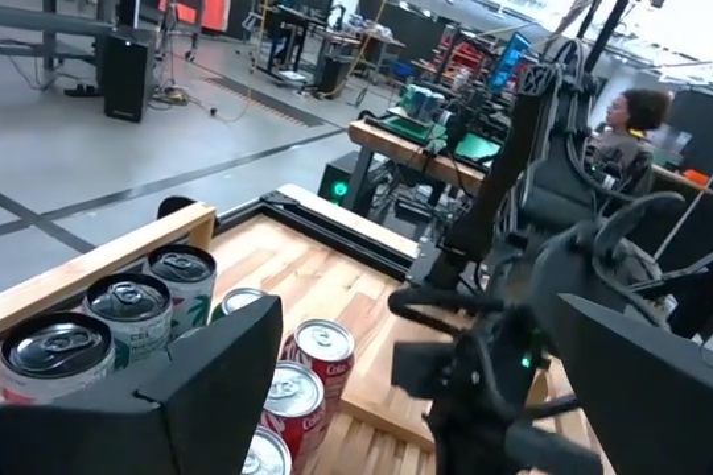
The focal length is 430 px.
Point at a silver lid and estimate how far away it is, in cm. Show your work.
Position in the image: (324, 338)
Endpoints: (296, 340), (353, 340)
Size in pixels = 353 − 296 = 57 px
Real size ≈ 5.3 cm
Depth = focal length × real size ÷ size in pixels = 430 × 5.3 ÷ 57 = 40.0 cm
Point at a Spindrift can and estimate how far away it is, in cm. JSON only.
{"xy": [181, 264], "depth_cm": 36.0}
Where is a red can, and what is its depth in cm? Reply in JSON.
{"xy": [292, 414], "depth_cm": 30.9}
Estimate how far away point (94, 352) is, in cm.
26.2
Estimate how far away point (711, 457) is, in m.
0.06
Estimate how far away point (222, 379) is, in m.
0.07
